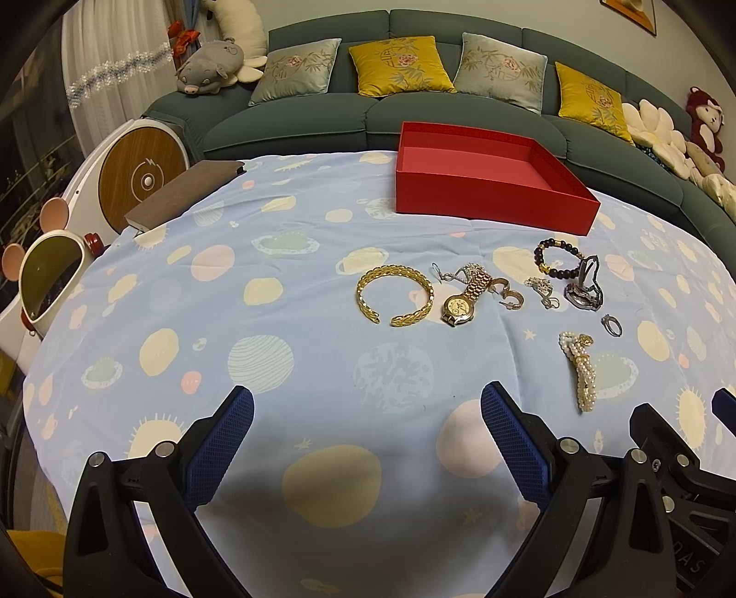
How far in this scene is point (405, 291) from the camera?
0.729ft

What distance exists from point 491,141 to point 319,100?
846 millimetres

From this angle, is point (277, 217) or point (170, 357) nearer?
point (170, 357)

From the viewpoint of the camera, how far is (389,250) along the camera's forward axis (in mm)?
255

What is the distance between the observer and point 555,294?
213 mm

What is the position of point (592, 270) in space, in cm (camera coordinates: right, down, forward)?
(23.3, -4.1, 23.0)

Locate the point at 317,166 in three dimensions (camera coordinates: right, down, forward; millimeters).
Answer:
(-80, -220, 395)

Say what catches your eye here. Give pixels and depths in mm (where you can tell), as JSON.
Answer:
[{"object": "pearl bracelet", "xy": [581, 370]}, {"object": "silver ring", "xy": [611, 325]}, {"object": "silver watch", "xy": [585, 287], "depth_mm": 210}, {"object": "light blue planet-print cloth", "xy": [276, 322], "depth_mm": 208}, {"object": "gold cuff bracelet", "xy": [394, 294]}, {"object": "brown notebook", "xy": [183, 193], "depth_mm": 372}]

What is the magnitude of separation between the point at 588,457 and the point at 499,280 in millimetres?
186

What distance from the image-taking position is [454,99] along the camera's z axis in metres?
0.833

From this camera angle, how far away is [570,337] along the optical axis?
18.3 cm

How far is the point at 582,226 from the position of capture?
256 millimetres

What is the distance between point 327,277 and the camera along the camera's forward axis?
0.777 feet

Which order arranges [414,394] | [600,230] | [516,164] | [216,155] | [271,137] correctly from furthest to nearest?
[216,155]
[271,137]
[516,164]
[600,230]
[414,394]

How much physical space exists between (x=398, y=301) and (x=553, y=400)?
136mm

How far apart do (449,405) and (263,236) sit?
9.63 inches

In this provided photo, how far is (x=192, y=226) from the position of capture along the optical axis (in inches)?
12.42

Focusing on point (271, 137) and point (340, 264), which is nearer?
point (340, 264)
